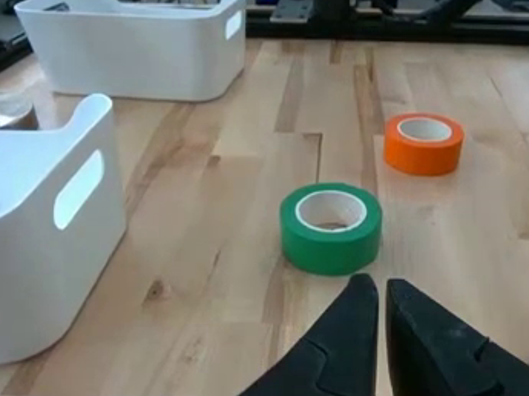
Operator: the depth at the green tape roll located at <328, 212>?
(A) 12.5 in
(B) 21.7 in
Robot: A
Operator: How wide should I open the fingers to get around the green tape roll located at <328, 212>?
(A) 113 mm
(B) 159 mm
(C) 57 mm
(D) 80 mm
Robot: C
